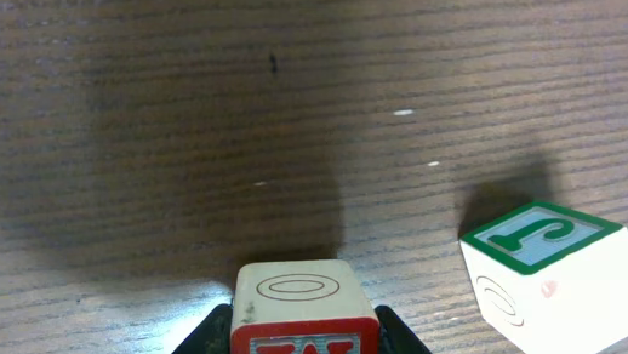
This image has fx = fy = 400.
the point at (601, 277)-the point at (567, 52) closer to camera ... point at (601, 277)
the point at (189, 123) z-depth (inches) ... 4
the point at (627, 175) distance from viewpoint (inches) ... 5
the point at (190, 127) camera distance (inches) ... 4
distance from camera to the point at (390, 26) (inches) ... 4
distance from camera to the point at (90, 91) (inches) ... 4
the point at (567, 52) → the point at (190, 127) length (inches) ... 4
